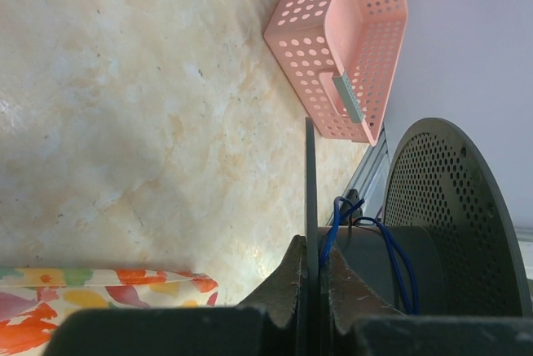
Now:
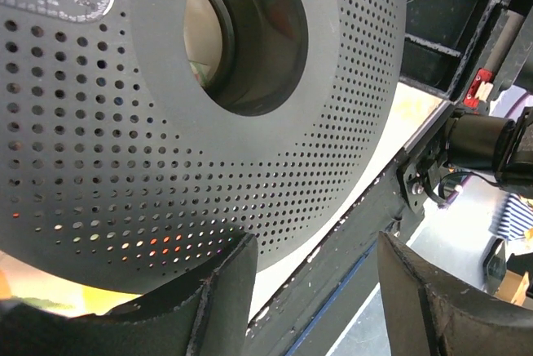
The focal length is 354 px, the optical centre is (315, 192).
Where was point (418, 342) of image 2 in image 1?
on the gripper
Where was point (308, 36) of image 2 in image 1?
moved
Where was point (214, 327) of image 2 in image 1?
on the gripper
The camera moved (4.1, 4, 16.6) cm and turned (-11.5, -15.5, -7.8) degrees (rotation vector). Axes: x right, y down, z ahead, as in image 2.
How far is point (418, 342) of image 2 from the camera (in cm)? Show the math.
Match in image 1: it moves with the camera, so can't triangulate
Depth by eye ≈ 8.7 cm
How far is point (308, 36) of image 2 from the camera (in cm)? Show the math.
Match in image 1: it moved, so can't triangulate
Depth by eye ≈ 14.2 cm
